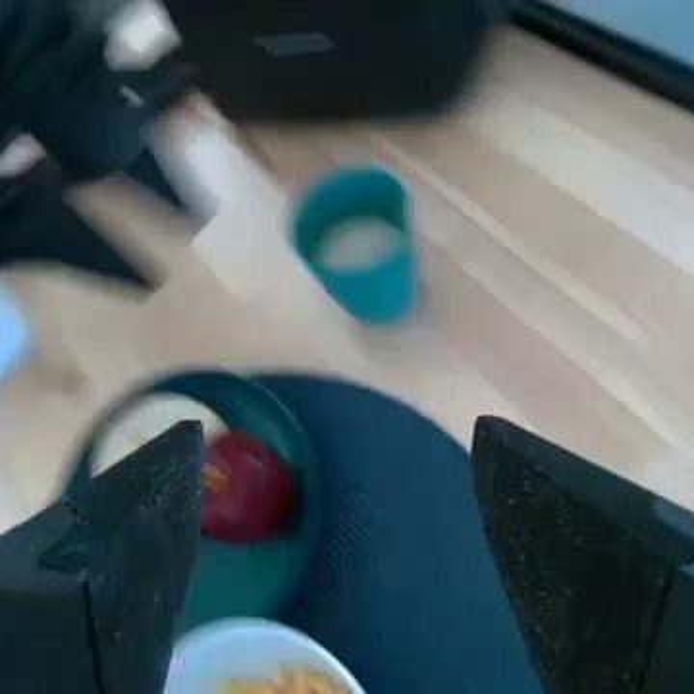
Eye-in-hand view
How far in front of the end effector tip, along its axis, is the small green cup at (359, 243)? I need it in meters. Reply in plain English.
Projected onto the approach axis, the distance from the fingertips to the small green cup at (359, 243) comes to 0.341 meters.
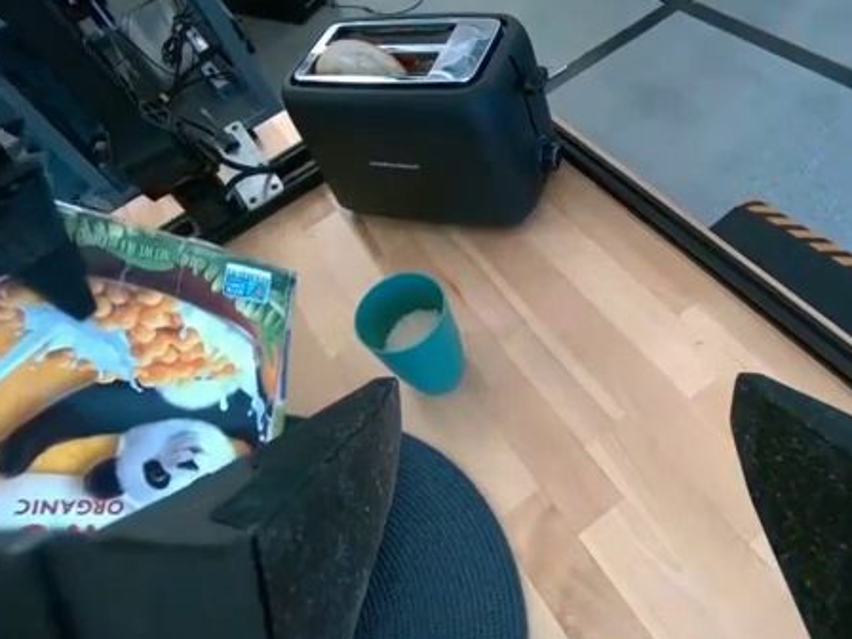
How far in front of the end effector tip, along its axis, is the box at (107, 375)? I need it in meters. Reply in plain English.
Projected onto the approach axis, the distance from the fingertips to the box at (107, 375) comes to 0.193 meters.
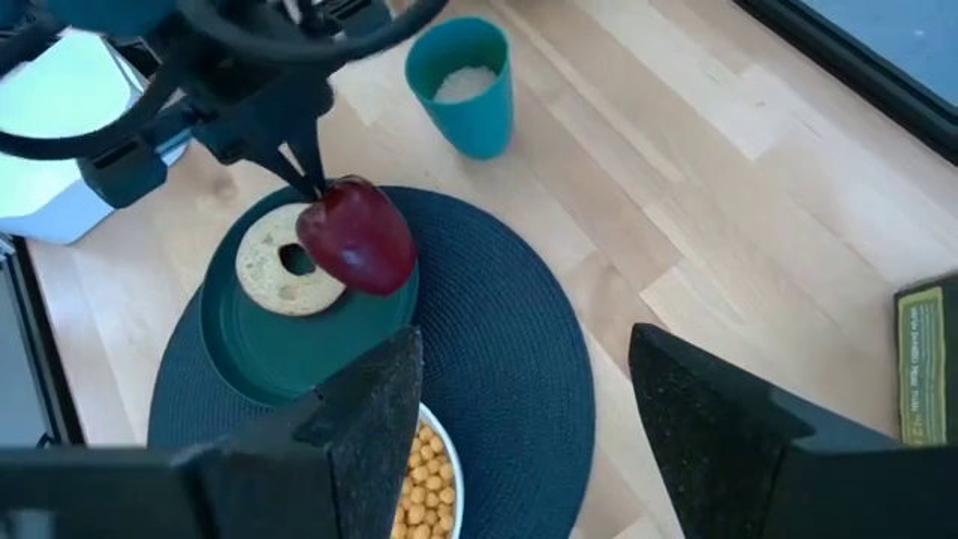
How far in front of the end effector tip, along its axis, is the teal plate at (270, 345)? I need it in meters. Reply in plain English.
Projected onto the approach axis, the distance from the fingertips to the teal plate at (270, 345) comes to 0.273 meters.
